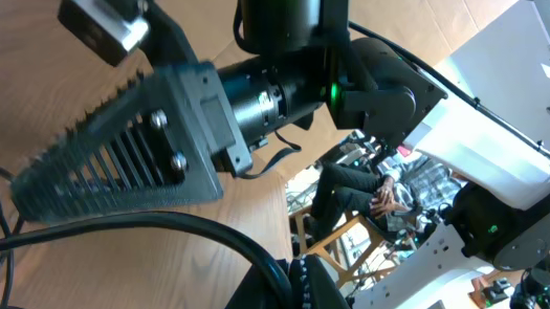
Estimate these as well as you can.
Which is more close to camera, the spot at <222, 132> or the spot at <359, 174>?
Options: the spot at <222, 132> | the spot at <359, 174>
the spot at <222, 132>
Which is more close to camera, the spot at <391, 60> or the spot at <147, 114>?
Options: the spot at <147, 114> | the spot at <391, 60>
the spot at <147, 114>
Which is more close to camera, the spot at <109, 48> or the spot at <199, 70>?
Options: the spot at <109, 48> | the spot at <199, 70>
the spot at <199, 70>
